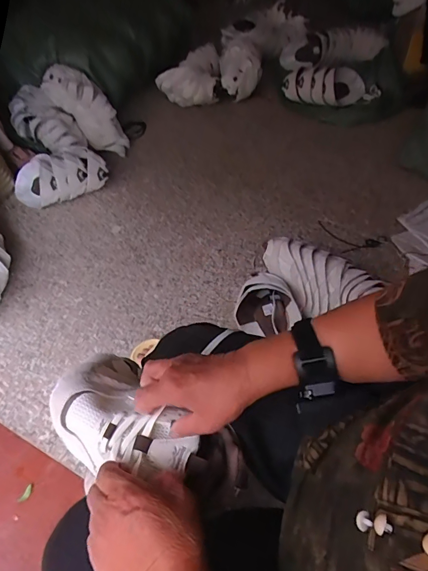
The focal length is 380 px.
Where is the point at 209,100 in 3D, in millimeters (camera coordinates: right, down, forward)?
(-18, -795, 1619)

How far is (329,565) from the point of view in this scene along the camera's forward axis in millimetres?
279

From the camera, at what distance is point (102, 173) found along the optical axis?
1314 mm

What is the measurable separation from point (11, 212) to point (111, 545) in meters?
1.282

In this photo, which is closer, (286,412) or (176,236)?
(286,412)

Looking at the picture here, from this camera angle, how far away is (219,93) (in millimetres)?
1603

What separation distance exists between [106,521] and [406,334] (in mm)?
290

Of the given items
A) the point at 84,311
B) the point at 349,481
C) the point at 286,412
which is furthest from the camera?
the point at 84,311

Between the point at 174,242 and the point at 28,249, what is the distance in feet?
1.566

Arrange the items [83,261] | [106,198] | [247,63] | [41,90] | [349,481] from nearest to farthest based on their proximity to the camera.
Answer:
[349,481], [83,261], [106,198], [41,90], [247,63]

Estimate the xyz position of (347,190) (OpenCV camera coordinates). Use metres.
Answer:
(0.421, -0.300, 1.186)

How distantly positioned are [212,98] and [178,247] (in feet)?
2.762

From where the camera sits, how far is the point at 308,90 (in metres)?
1.469

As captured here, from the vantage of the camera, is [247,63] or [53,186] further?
[247,63]

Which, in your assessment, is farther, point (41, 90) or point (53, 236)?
point (41, 90)

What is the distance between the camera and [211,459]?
0.401 metres

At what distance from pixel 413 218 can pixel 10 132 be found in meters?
1.464

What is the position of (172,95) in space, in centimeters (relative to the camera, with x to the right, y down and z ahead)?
(-18.3, -84.8, 167.8)

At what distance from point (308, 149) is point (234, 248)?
530 millimetres

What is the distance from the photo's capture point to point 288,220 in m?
1.167

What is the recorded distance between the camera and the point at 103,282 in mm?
1103

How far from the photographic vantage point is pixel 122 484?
319 mm

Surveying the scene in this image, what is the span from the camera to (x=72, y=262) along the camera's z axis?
116.2cm
